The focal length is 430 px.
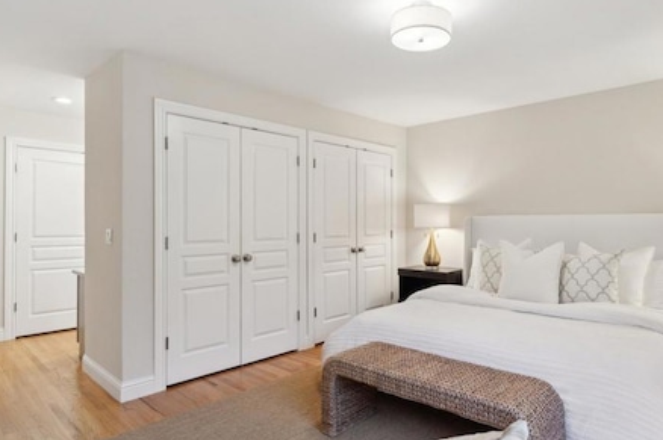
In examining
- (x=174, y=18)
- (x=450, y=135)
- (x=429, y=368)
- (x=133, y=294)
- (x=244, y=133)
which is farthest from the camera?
(x=450, y=135)

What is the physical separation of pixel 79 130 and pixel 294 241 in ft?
9.71

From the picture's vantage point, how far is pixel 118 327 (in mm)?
3155

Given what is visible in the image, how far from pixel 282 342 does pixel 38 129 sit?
350 cm

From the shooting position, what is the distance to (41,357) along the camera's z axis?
13.7 ft

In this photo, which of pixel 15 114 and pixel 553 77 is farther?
pixel 15 114

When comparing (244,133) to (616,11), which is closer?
(616,11)

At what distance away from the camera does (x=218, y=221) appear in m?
3.61

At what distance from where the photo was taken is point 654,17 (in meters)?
2.33

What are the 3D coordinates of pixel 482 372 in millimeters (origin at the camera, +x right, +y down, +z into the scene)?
(755, 762, 2059)

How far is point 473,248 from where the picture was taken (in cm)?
433

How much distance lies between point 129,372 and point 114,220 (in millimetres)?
1066

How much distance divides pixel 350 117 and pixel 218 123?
59.8 inches

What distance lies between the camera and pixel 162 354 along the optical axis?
3.27 meters

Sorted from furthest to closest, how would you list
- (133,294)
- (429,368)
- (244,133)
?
(244,133)
(133,294)
(429,368)

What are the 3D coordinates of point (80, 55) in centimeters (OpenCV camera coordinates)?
(-171, -113, 326)

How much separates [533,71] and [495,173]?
129cm

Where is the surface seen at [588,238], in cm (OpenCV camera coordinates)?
(222, 16, 351)

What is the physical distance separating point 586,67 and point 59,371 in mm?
4801

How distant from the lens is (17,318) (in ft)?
15.9

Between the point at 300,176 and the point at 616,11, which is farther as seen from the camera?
the point at 300,176

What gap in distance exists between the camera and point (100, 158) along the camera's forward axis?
136 inches

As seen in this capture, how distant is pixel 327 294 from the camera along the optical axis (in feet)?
14.5
